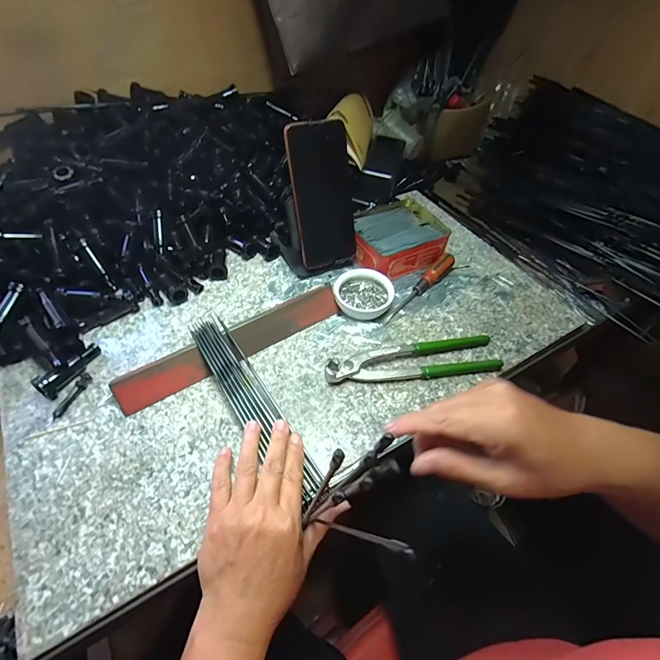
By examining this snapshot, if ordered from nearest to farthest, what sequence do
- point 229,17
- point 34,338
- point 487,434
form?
point 487,434 → point 34,338 → point 229,17

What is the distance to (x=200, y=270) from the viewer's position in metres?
0.490

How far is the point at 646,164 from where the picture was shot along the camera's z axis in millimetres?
552

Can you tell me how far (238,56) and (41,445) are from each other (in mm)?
628

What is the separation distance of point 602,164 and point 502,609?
2.147 ft

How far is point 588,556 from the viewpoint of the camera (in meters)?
0.403

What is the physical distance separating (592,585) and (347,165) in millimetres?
636

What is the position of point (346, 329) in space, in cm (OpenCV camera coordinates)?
(2.0, -0.1, 45.4)

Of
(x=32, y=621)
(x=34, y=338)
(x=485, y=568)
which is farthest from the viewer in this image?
(x=485, y=568)

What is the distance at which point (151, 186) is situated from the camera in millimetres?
526

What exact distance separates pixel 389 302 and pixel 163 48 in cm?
50.7

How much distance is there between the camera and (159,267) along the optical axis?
0.486 metres

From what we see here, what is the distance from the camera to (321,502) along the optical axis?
12.80 inches

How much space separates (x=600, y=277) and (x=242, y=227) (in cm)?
53.1

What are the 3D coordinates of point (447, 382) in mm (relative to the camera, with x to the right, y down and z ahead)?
(131, 58, 413)

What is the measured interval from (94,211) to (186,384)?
278 millimetres

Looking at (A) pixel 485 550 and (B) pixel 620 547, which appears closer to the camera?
(B) pixel 620 547

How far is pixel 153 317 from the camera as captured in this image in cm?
45.0

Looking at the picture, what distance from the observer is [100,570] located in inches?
11.27

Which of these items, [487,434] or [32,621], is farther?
[32,621]

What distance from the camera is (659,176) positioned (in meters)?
0.551

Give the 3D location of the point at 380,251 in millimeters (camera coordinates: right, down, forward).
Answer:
(69, -107, 505)

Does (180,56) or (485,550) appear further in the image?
(180,56)
